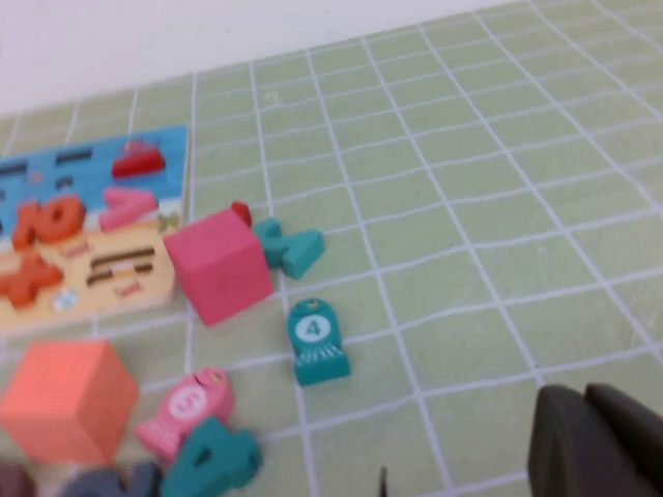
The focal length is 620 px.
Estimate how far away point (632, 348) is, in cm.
26.5
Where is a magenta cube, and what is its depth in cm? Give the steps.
Location: (220, 266)
Edge pixels: (201, 219), (246, 308)
Apparent span = √((246 − 201)² + (308 − 219)²) = 100 px
Physical span ≈ 4.9 cm
Distance = focal length × physical span / apparent span = 620 × 4.9 / 100 = 30.4 cm
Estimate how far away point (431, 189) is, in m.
0.37
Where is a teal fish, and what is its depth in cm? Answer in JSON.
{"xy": [316, 343], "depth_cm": 27.1}
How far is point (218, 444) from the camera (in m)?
0.24
